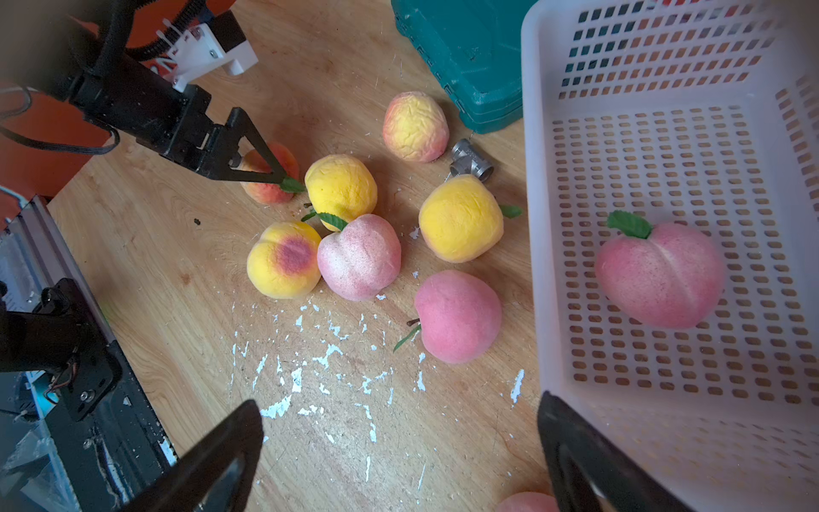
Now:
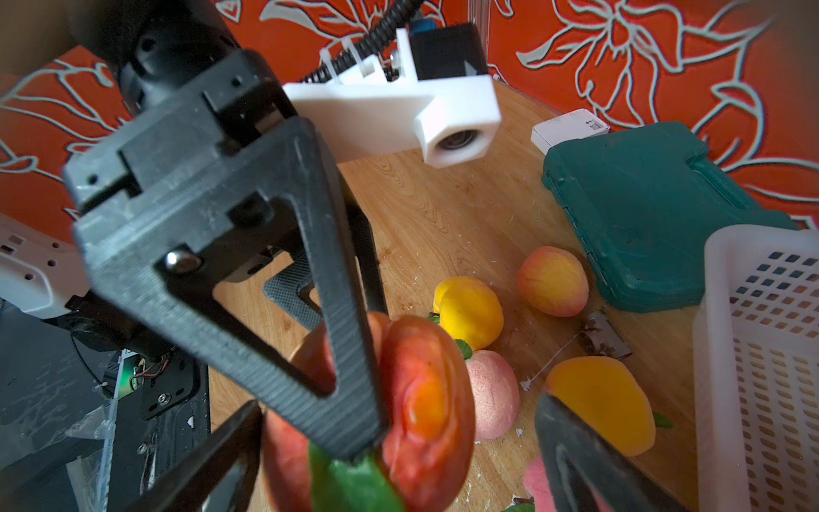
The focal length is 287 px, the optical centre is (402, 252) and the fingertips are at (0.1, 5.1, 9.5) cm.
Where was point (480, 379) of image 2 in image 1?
[351, 241]
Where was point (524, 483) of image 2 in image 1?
[418, 309]
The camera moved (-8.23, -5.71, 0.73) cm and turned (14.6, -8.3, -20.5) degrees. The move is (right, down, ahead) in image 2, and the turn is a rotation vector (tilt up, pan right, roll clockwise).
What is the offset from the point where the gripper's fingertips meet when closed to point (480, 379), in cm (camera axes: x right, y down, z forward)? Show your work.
Match in image 1: (351, 241)
Lens distortion: small
Corrected for the turn = (351, 241) rotated by (-14.6, 8.3, 20.5) degrees = (386, 303)
Disparity in x = 386 − 480 = -94 px
Pixels from centre = 386 − 402 = -16 px
Depth = (focal length × move right − pixels from centre × move ahead) ÷ disparity = (287 × (-8.23) − (-16) × 0.73) ÷ (-94) = (-2362.01 − (-11.68)) ÷ (-94) = -2350.33 ÷ (-94) = 25.0 cm
Right of the camera ≈ 6.8 cm
Down from the camera ≈ 10.4 cm
Offset = (right, down, depth) − fingertips = (6.8, 10.4, 25.0) − (0.1, 5.1, 9.5) = (6.7, 5.3, 15.5) cm
If I closed now, would that point be between the fingertips? no
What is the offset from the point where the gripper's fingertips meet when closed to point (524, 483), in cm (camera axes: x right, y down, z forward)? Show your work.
Match in image 1: (418, 309)
Lens distortion: small
Corrected for the turn = (418, 309) rotated by (-14.6, 8.3, 20.5) degrees = (426, 401)
Disparity in x = 426 − 524 = -98 px
Pixels from centre = 426 − 402 = 24 px
Depth = (focal length × move right − pixels from centre × move ahead) ÷ disparity = (287 × (-8.23) − 24 × 0.73) ÷ (-98) = (-2362.01 − 17.52) ÷ (-98) = -2379.53 ÷ (-98) = 24.3 cm
Right of the camera ≈ 10.3 cm
Down from the camera ≈ 18.3 cm
Offset = (right, down, depth) − fingertips = (10.3, 18.3, 24.3) − (0.1, 5.1, 9.5) = (10.2, 13.2, 14.8) cm
If I closed now, would that point be between the fingertips? no
